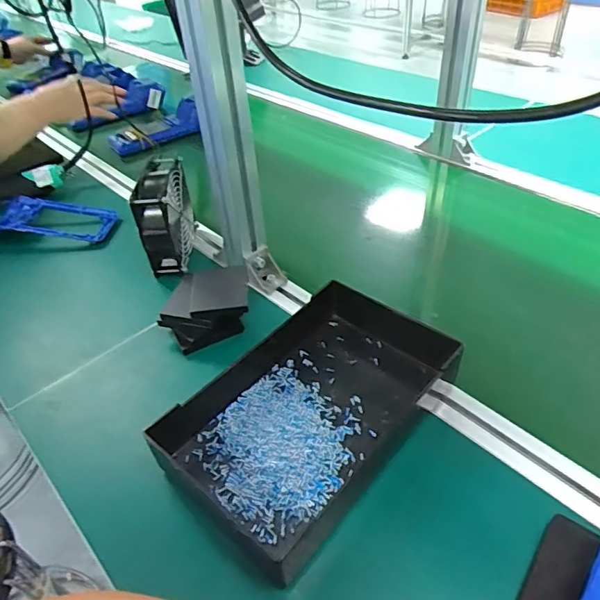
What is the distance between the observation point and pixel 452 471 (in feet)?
1.402

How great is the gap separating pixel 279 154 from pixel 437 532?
0.681 m

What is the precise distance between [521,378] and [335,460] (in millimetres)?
219

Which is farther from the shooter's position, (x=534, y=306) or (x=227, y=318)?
(x=534, y=306)

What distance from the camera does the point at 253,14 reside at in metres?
1.413

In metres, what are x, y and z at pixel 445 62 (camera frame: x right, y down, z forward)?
(0.224, -0.366, 0.773)

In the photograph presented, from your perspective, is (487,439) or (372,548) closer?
(372,548)

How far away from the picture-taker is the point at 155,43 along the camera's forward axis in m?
1.752

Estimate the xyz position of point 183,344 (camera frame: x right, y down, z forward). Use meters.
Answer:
(-0.129, 0.049, 0.555)

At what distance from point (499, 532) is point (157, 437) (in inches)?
11.25

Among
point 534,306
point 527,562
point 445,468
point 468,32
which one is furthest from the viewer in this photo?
point 468,32

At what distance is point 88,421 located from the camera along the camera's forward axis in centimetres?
51.7

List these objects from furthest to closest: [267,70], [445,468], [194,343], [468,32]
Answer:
[267,70]
[468,32]
[194,343]
[445,468]

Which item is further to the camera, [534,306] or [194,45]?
[534,306]

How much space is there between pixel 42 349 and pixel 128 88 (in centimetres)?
62.6

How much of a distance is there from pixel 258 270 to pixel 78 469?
11.82 inches

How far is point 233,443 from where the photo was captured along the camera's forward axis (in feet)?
1.500

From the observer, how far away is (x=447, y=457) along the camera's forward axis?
0.435m

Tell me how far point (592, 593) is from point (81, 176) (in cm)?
94.2

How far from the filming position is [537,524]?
0.389 m

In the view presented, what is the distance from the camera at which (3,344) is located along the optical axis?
34.88 inches

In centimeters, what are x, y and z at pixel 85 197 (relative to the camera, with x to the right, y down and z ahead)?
(-39.9, -19.0, 93.1)

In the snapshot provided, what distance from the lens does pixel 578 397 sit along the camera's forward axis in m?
0.493
